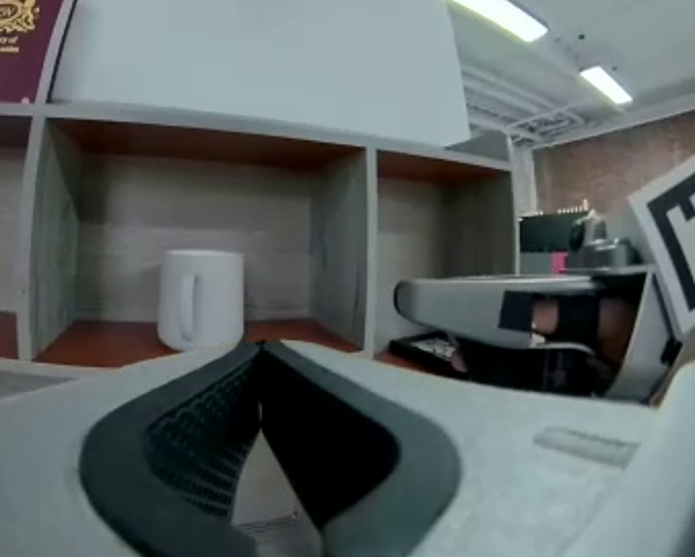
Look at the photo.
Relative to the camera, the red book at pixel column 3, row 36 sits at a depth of 13 cm.
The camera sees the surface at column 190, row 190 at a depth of 33 cm.
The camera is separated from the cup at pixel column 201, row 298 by 26 cm.
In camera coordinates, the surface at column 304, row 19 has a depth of 36 cm.
